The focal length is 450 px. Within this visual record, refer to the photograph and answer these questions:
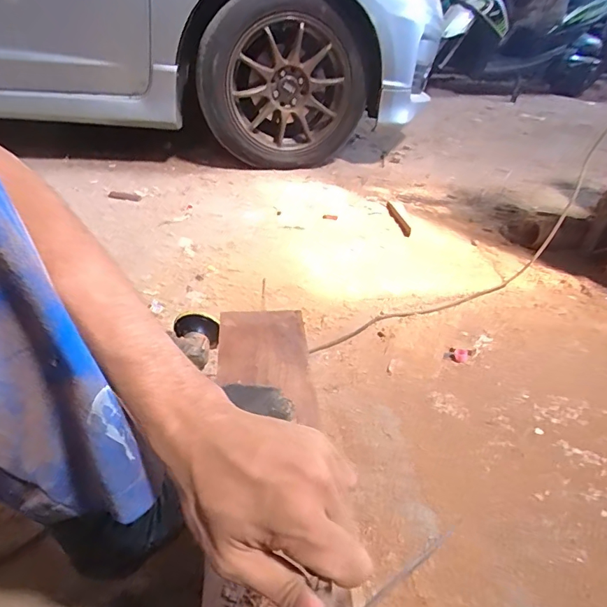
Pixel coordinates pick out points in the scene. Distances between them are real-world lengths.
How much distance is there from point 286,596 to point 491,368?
2.469ft

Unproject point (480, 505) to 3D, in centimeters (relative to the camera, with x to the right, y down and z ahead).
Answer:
(24.9, 28.5, 63.2)

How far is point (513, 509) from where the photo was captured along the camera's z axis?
628 mm

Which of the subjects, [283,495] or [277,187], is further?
[277,187]

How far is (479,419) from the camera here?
2.504 feet

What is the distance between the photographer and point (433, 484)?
65.4cm

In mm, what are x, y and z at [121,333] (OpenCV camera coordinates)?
(-113, 18, 279)

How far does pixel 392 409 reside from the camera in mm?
764

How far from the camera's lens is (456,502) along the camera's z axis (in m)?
0.63

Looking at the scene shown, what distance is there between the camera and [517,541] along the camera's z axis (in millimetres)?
592

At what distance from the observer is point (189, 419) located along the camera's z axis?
263mm

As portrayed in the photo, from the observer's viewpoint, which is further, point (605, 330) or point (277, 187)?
point (277, 187)

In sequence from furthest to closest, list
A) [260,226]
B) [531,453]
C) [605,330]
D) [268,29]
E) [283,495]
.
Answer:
[268,29] → [260,226] → [605,330] → [531,453] → [283,495]

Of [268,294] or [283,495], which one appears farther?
[268,294]

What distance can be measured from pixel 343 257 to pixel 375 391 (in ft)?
1.86

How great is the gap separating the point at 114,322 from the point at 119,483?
0.10m

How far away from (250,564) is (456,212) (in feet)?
5.35

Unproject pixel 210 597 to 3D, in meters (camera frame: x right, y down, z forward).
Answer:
(-0.071, 0.225, 0.343)

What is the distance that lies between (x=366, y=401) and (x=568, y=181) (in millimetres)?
1814

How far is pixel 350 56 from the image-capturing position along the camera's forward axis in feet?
6.08

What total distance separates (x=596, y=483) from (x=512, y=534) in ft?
0.58

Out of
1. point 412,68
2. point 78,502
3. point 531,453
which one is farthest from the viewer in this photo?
point 412,68

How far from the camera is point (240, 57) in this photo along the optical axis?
1.69m
